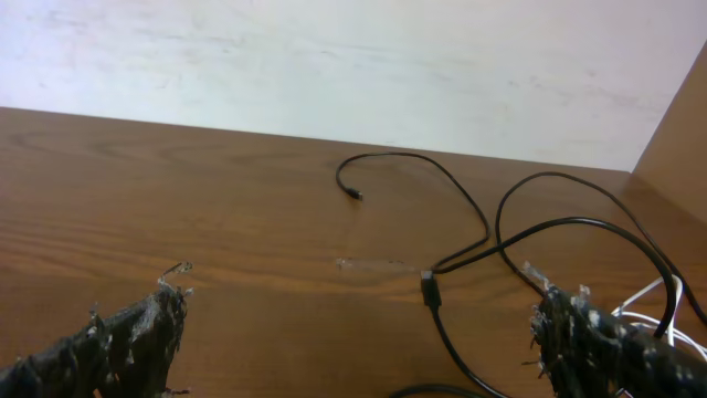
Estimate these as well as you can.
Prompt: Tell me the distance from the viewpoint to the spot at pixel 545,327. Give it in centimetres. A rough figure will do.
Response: 9 cm

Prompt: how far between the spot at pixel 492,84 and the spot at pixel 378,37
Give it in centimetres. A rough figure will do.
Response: 20 cm

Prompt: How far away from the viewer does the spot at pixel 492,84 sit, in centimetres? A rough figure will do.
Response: 57 cm

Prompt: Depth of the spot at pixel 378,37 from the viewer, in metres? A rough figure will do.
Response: 0.53 m

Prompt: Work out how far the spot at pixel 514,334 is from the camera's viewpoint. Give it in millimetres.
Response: 305 mm

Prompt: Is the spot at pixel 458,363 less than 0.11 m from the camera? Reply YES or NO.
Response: NO

